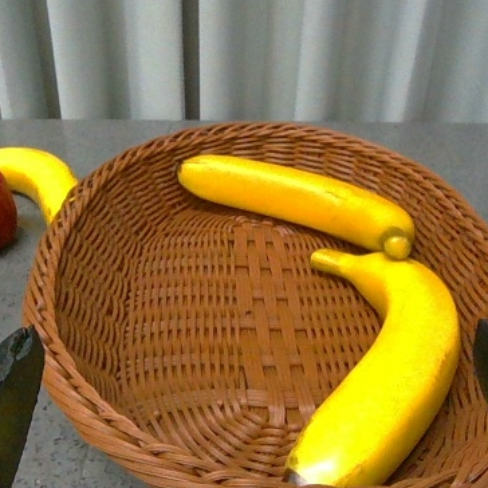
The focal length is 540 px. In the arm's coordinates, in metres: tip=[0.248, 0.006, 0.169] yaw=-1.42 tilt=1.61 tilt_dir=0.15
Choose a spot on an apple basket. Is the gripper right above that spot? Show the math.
Apple basket: pixel (196, 338)
Going straight down, the gripper lands: below the picture
Gap right in the picture ≈ -0.013 m
Gap up in the picture ≈ 0.162 m
Picture right, in the arm's axes = (cos(yaw), sin(yaw)) = (cos(-1.42), sin(-1.42)) = (0.150, -0.989)
Picture up, in the arm's axes = (-sin(yaw), cos(yaw)) = (0.989, 0.150)
Move = gap right × picture right + gap up × picture up = -0.013 × (0.150, -0.989) + 0.162 × (0.989, 0.150) = (0.158, 0.037) m
New position = tip + move = (0.248, 0.006) + (0.158, 0.037) = (0.406, 0.043) m
Length of the move = √(0.158² + 0.037²) = 0.162 m
Lined up (within 0.02 m)? 0.162 ≥ 0.02, so no
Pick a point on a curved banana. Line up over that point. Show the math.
Curved banana: pixel (363, 431)
Going straight down, the gripper lands: below the picture
Gap right in the picture ≈ 0.055 m
Gap up in the picture ≈ 0.070 m
Picture right, in the arm's axes = (cos(yaw), sin(yaw)) = (cos(-1.42), sin(-1.42)) = (0.150, -0.989)
Picture up, in the arm's axes = (-sin(yaw), cos(yaw)) = (0.989, 0.150)
Move = gap right × picture right + gap up × picture up = 0.055 × (0.150, -0.989) + 0.070 × (0.989, 0.150) = (0.077, -0.044) m
New position = tip + move = (0.248, 0.006) + (0.077, -0.044) = (0.325, -0.038) m
Length of the move = √(0.077² + (-0.044)²) = 0.089 m
Lined up already (within 0.02 m)? 0.089 ≥ 0.02, so no
